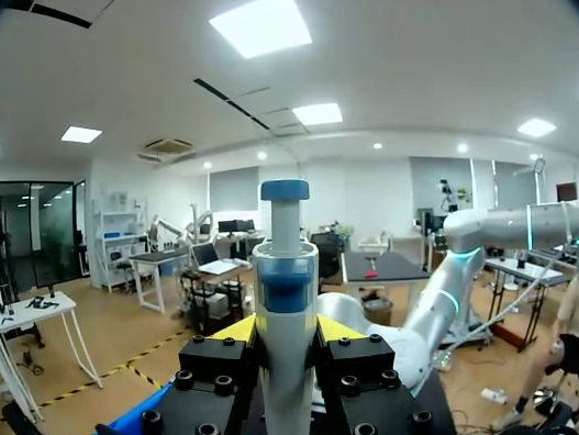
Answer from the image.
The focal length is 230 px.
Depth reading at the surface at (x=387, y=130)? Round it. Use a full sentence.
Seen from the camera, the surface at (x=387, y=130) lies at a depth of 3.4 m.
Depth reading at the surface at (x=434, y=91)? Round it. Use a full sentence.
Seen from the camera, the surface at (x=434, y=91) lies at a depth of 2.0 m.
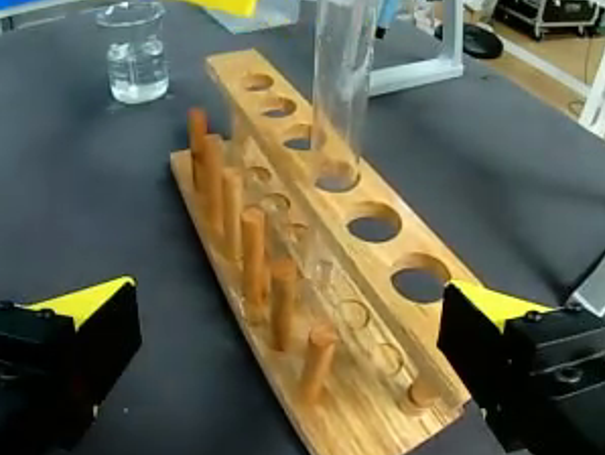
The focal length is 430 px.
Depth reading at the rack at (x=325, y=273)? Round it. Use a full sentence.
Seen from the camera, the rack at (x=325, y=273) lies at a depth of 0.2 m.
Depth reading at the surface at (x=551, y=25)? Round it. Use a full sentence.
Seen from the camera, the surface at (x=551, y=25) lies at a depth of 2.6 m.
